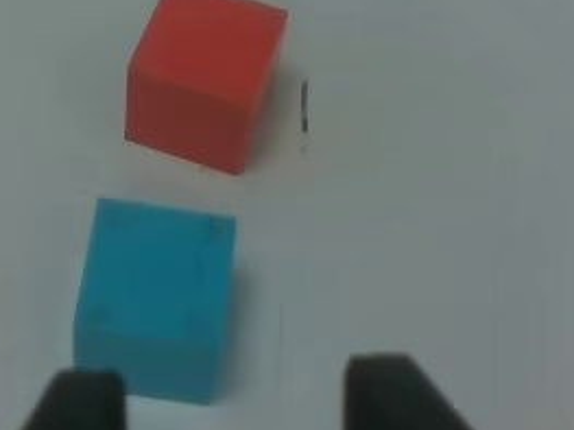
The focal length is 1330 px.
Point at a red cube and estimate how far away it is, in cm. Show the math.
Position in the image: (206, 68)
Endpoints: (135, 51), (268, 95)
Apparent size = √((268 − 135)² + (95 − 51)²) = 140 px
Actual size ≈ 4.2 cm
Distance from the camera = focal length × actual size ÷ apparent size = 1330 × 4.2 ÷ 140 = 39.9 cm
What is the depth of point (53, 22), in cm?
46.3
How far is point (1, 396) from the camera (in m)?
0.375
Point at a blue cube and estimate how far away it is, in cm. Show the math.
Position in the image: (156, 300)
Endpoints: (144, 395), (170, 207)
Apparent size = √((170 − 144)² + (395 − 207)²) = 190 px
Actual size ≈ 5.3 cm
Distance from the camera = focal length × actual size ÷ apparent size = 1330 × 5.3 ÷ 190 = 37.1 cm
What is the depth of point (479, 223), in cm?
42.4
